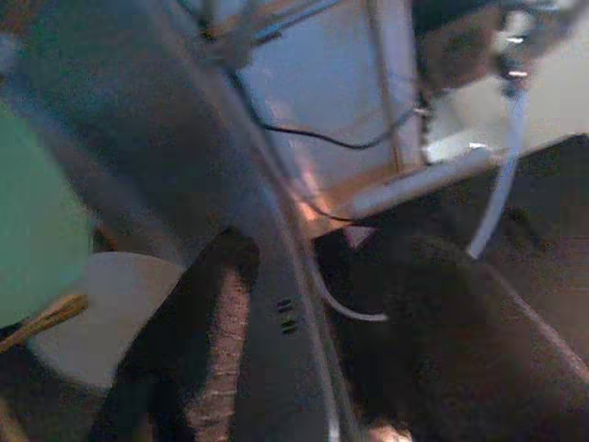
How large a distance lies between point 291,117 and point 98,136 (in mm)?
275

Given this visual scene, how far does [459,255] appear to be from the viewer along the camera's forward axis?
0.080m

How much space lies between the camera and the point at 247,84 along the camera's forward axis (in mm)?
503

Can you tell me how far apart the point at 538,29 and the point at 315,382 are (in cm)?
39.1

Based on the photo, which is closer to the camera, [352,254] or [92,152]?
[92,152]

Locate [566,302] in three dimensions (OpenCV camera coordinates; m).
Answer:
(0.329, 0.099, 0.449)

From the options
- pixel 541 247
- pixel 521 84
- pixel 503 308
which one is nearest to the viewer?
pixel 503 308

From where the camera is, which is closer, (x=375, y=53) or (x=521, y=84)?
(x=521, y=84)

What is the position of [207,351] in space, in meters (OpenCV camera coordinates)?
(-0.015, 0.021, 0.061)

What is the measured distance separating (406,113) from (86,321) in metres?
0.507

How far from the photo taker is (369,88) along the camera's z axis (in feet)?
1.836

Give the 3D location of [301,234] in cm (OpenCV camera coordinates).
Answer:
(0.7, 2.1, 59.4)

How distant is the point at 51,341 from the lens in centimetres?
28.2

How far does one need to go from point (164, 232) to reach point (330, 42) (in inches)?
13.16

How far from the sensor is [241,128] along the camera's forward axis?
0.476 m

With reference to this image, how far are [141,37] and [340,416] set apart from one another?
44.2cm

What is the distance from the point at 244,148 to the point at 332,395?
312 millimetres

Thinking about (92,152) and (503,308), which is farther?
(92,152)

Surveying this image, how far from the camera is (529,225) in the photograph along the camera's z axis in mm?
504

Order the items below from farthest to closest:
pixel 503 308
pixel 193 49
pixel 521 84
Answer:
pixel 193 49 → pixel 521 84 → pixel 503 308

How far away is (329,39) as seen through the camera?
476mm

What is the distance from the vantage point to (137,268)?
38.0 centimetres

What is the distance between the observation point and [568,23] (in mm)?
261
